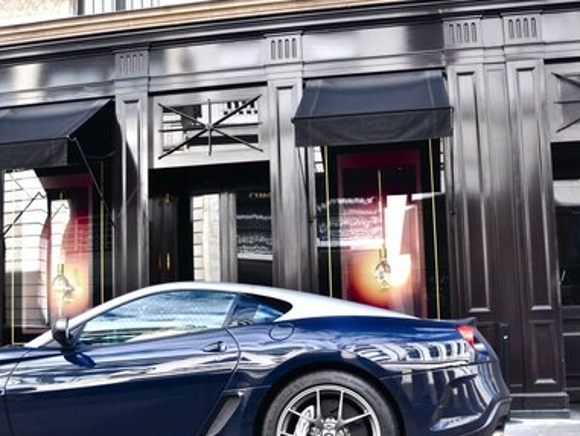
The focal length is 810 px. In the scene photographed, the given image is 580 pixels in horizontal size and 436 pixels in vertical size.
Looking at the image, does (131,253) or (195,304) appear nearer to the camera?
(195,304)

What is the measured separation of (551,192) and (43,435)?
6.17 metres

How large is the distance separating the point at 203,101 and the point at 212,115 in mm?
205

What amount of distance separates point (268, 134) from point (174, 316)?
4.69 meters

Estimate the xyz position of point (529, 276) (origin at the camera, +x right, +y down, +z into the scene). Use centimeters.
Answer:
(253, 63, 882)

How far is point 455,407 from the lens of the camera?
4.70 m

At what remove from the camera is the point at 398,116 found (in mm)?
8295

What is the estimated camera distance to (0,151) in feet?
28.5

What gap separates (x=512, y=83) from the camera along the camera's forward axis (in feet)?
29.8

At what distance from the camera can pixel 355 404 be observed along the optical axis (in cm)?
471

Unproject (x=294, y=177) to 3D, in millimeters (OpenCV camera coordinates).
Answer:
(48, -463, 9348)

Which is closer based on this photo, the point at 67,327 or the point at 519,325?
the point at 67,327

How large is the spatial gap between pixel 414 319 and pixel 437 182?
4657mm

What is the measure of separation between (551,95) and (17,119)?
6.18 meters

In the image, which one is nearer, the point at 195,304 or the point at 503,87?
the point at 195,304

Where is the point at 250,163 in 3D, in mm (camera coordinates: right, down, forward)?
(-480, -651, 9764)

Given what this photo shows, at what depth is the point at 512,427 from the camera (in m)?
7.85

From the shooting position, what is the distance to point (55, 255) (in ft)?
33.1

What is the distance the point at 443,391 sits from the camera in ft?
15.4

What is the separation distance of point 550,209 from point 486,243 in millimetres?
759

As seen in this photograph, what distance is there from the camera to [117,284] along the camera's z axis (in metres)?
9.60
